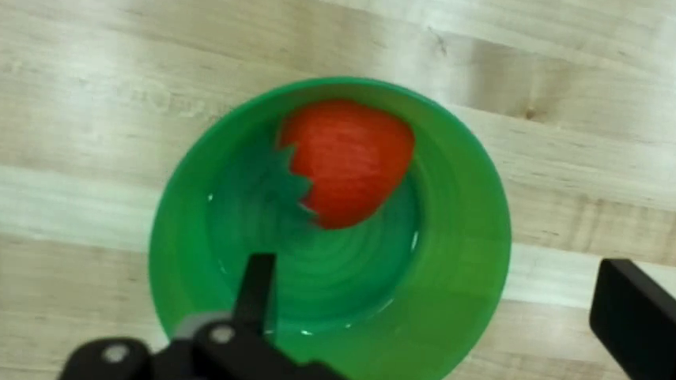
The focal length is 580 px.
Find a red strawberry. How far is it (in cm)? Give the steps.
Position in the image: (351, 140)
Edges: (329, 100), (375, 211)
Apparent size = √((375 − 329)² + (211 − 100)²) = 120 px
Real size ≈ 4.4 cm
Distance from the camera = focal length × real size ÷ apparent size = 580 × 4.4 ÷ 120 = 21.3 cm
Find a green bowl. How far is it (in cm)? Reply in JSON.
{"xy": [390, 282], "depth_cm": 24.0}
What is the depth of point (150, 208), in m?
0.221
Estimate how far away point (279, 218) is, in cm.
22.4
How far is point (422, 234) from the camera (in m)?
0.234
